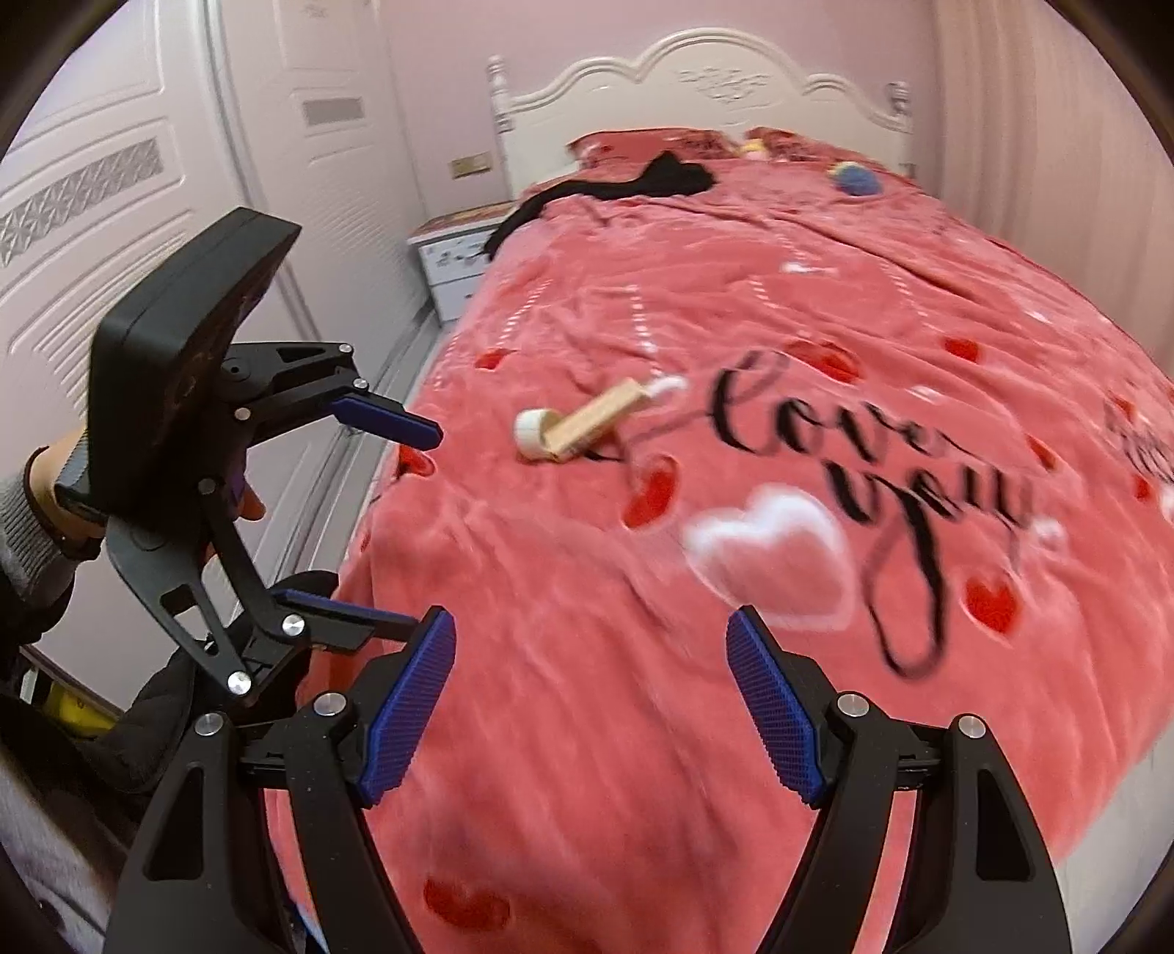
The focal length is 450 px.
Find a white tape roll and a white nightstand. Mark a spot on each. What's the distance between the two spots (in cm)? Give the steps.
White tape roll: at (532, 425), depth ≈ 35.7 cm
White nightstand: at (450, 243), depth ≈ 146.8 cm
Difference across the image ≈ 101.8 cm
Depth difference = 146.8 - 35.7 = 111.1 cm
Distance = sqrt(difference across the image^2 + depth difference^2) = sqrt(101.8^2 + 111.1^2) = 150.7 cm
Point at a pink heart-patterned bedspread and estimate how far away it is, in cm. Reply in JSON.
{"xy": [902, 445], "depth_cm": 28.2}
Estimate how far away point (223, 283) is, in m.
0.075
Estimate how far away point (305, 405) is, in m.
0.162
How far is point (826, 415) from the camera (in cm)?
30.5
